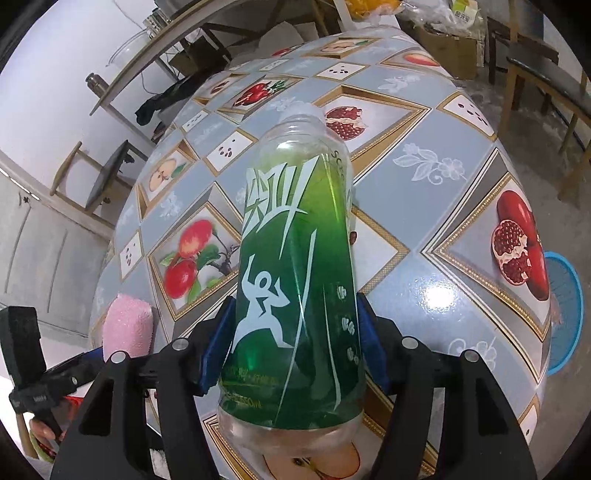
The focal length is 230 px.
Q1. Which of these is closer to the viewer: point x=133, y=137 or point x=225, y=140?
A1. point x=225, y=140

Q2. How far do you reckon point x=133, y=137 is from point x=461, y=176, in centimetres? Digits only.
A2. 149.0

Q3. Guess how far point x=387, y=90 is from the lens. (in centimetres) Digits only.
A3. 20.4

